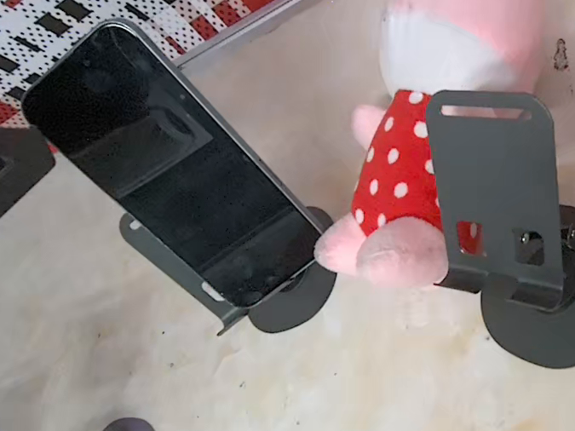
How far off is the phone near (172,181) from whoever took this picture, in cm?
It's about 33.4 centimetres away.
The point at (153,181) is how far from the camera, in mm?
That's 335 millimetres.
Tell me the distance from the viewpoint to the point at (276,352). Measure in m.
0.400 metres, roughly.
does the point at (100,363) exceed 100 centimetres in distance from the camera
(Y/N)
N
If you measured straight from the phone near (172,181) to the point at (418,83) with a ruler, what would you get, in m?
Around 0.136 metres.
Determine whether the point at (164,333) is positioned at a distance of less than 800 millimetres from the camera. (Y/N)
Y
